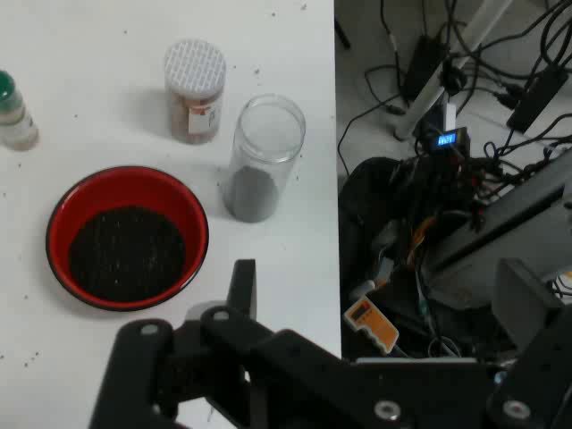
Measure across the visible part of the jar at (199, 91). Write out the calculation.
Actual size ≈ 6.0 cm
Edge pixels: (166, 91), (222, 91)
Size in pixels = 222 - 166 = 56 px
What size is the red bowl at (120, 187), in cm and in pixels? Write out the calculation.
Actual size ≈ 15.5 cm
Edge pixels: (46, 238), (207, 238)
Size in pixels = 207 - 46 = 161 px
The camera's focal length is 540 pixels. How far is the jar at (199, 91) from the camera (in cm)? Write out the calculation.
Depth = focal length × actual size / size in pixels = 540 × 6.0 / 56 = 57.9 cm
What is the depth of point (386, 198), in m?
1.11
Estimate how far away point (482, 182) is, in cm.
92.7
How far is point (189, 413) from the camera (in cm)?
55.2
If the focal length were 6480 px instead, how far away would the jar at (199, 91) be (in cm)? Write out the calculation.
Depth = focal length × actual size / size in pixels = 6480 × 6.0 / 56 = 694.3 cm
